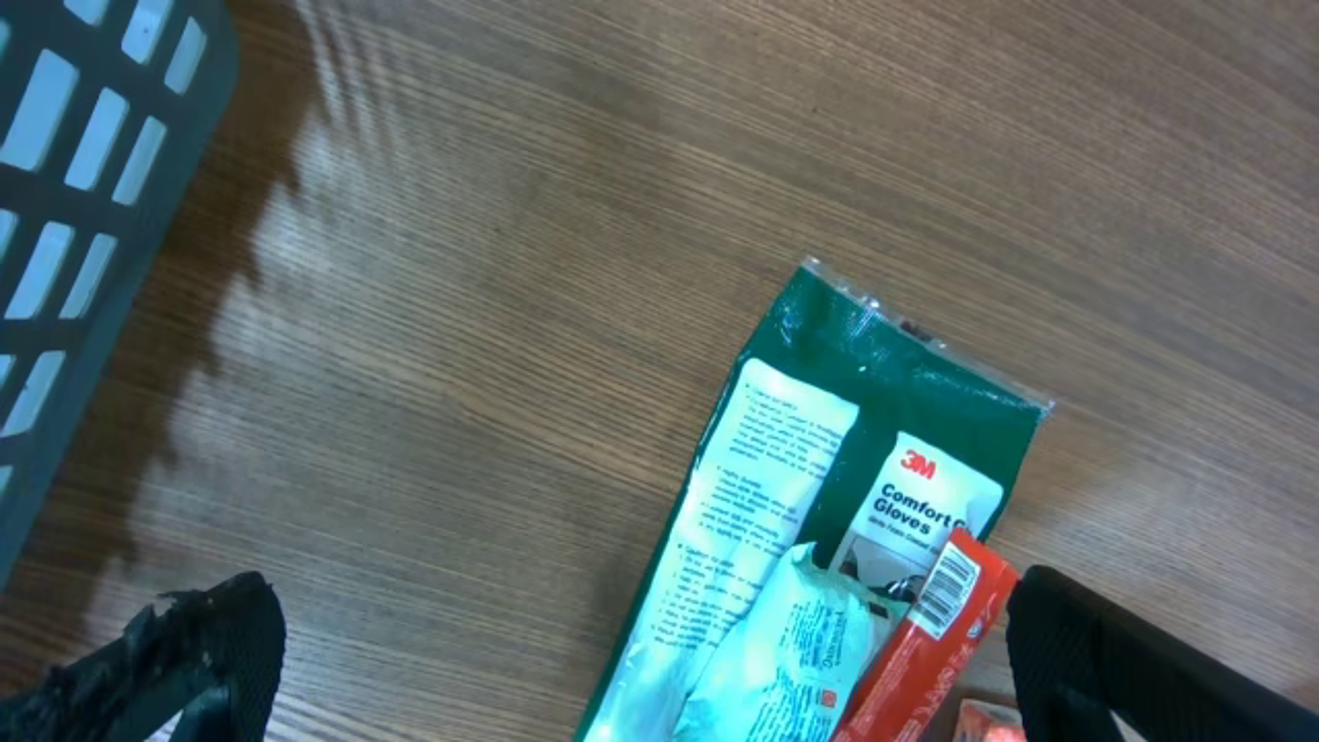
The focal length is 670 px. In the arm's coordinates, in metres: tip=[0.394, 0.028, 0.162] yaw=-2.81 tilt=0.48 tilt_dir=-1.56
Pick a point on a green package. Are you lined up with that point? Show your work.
Green package: at (862, 446)
Where the gripper would land: (587, 455)
Offset right in the image ≈ 0.110 m
Offset up in the image ≈ 0.006 m
Image right, in the arm's axes = (cos(yaw), sin(yaw)) = (cos(-2.81), sin(-2.81)) = (-0.946, -0.326)
Image up, in the arm's axes = (-sin(yaw), cos(yaw)) = (0.326, -0.946)
Move = offset right × image right + offset up × image up = 0.110 × (-0.946, -0.326) + 0.006 × (0.326, -0.946) = (-0.102, -0.042) m
New position = tip + move = (0.394, 0.028) + (-0.102, -0.042) = (0.292, -0.014) m
Length of the move = √((-0.102)² + (-0.042)²) = 0.110 m
Lined up (within 0.02 m)? 0.110 ≥ 0.02, so no
